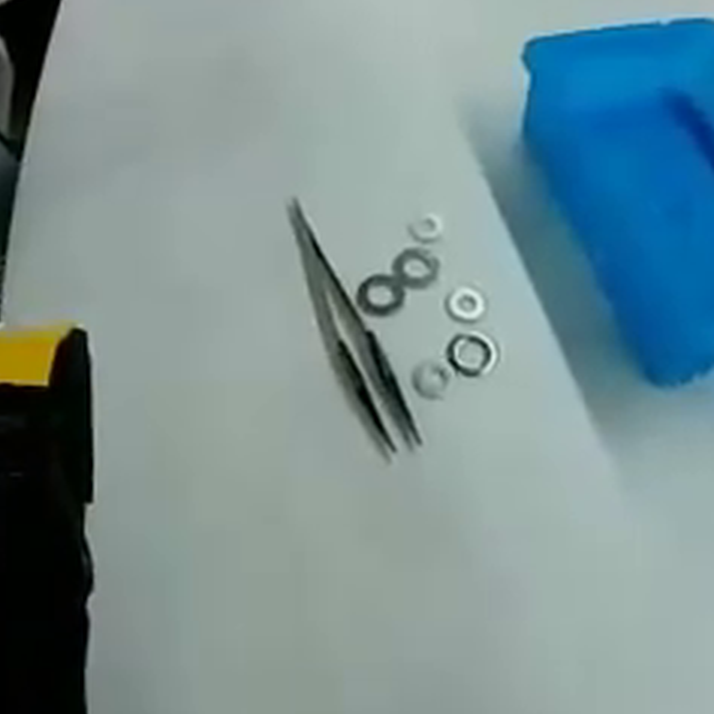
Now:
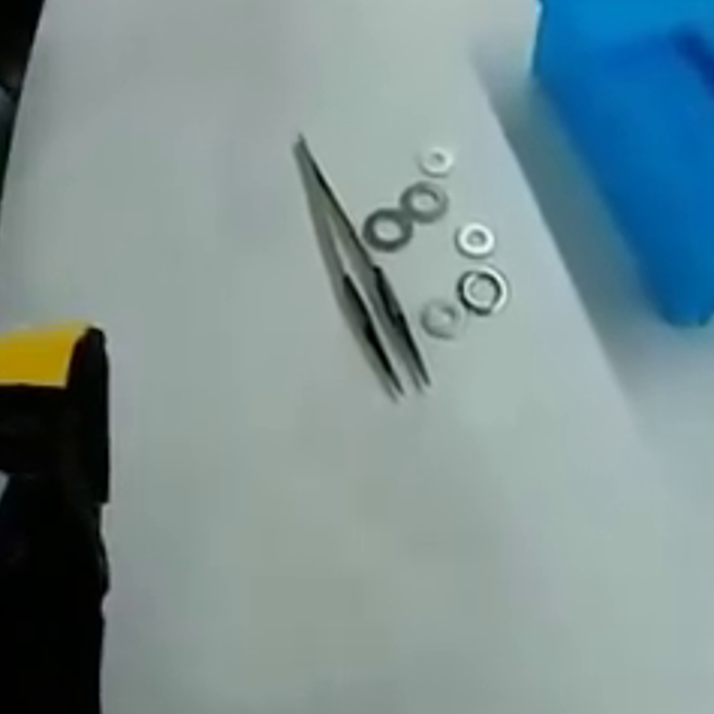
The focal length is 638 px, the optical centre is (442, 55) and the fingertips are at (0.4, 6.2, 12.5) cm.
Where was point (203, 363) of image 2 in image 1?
[200, 417]
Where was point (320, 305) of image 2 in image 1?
[314, 367]
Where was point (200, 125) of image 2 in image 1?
[197, 186]
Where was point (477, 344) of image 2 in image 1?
[467, 405]
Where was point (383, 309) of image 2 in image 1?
[375, 372]
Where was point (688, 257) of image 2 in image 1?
[673, 320]
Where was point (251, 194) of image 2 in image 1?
[244, 252]
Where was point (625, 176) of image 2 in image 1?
[613, 240]
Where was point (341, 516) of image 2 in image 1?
[334, 566]
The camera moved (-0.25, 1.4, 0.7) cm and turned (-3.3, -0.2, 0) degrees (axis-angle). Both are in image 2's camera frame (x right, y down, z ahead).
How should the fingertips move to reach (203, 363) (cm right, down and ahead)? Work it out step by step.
In image 1: (200, 417)
Lens distortion: too large to triangulate
Depth: about 19.0 cm
Right of the camera: about -8.2 cm
Down from the camera: about 10.6 cm
From the fingertips = (right, down, depth) - fingertips = (-8.2, 10.6, 19.0) - (0.4, 6.2, 12.5) = (-8.6, 4.4, 6.5) cm
If I closed now, would that point be between the fingertips? no
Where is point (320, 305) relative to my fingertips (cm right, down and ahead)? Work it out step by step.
In image 1: (314, 367)
Lens distortion: too large to triangulate
Depth: about 21.3 cm
Right of the camera: about -4.4 cm
Down from the camera: about 9.0 cm
From the fingertips = (right, down, depth) - fingertips = (-4.4, 9.0, 21.3) - (0.4, 6.2, 12.5) = (-4.8, 2.8, 8.8) cm
If I closed now, would that point be between the fingertips? no
